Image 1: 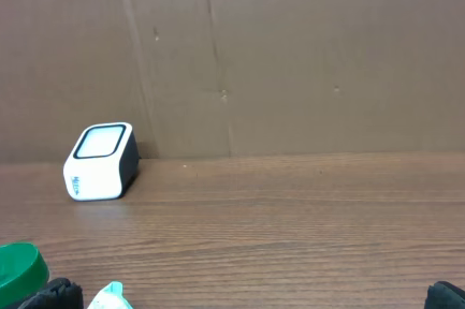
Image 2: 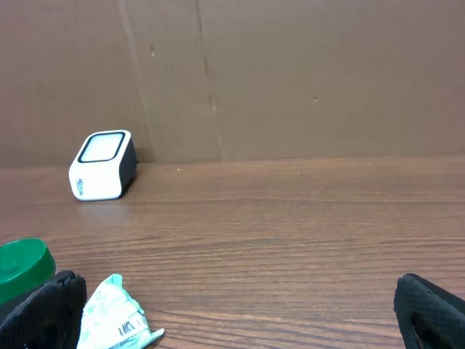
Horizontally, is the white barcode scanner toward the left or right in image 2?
left
